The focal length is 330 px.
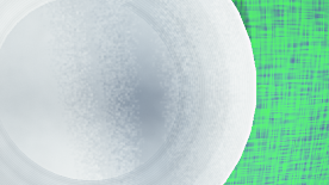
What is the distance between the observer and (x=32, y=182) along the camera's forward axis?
0.804 feet

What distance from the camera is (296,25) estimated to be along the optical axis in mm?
228

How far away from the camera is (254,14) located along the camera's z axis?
8.85 inches

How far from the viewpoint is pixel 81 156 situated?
24.5 centimetres

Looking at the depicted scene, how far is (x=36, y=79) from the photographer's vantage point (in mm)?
227

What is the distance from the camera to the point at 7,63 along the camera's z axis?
0.223 m

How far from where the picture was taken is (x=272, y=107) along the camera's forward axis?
245 mm
